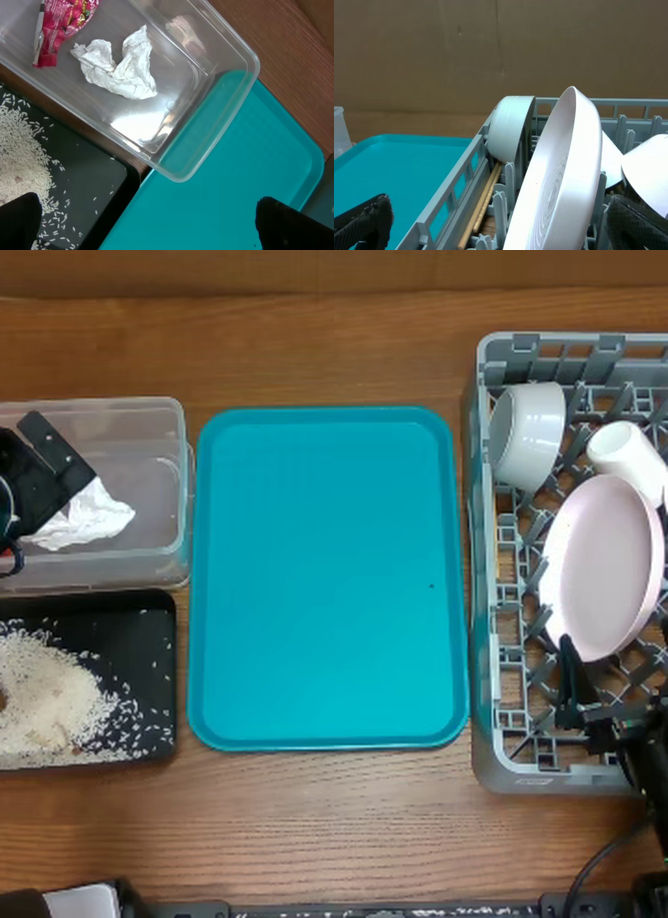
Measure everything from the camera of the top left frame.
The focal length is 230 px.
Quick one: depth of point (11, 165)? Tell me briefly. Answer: It's about 277 millimeters away.
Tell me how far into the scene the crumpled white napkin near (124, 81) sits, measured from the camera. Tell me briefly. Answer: About 294 millimeters from the camera.
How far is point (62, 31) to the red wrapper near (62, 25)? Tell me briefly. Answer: Roughly 9 millimeters in a straight line.
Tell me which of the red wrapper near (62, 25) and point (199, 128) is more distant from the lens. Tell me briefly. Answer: It would be point (199, 128).
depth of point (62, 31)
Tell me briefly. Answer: I'd say 265 millimeters.
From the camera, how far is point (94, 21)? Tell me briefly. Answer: 306 millimeters.
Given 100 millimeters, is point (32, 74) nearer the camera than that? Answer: no
